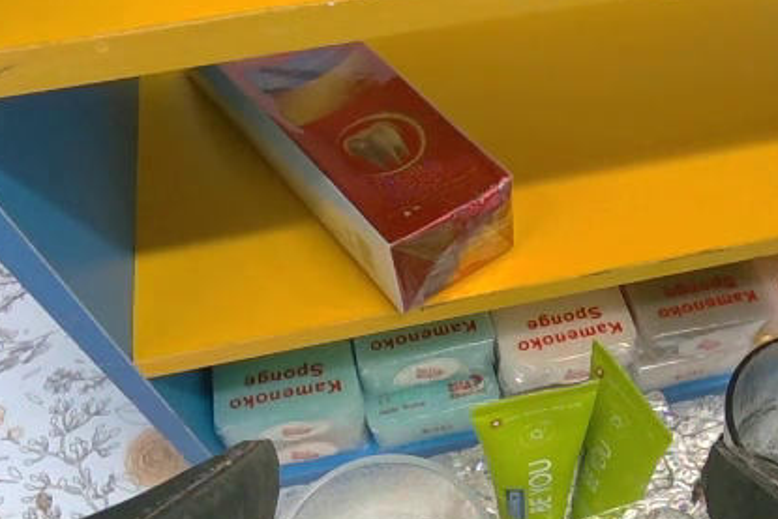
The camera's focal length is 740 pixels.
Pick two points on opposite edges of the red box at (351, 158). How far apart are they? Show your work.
Physical size ≈ 6.1 cm
Edges: (306, 199), (422, 97)
Size in pixels = √((422 − 306)² + (199 − 97)²) = 154 px
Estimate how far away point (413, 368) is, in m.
0.369
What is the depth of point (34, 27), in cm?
17.1
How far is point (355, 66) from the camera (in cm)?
30.3
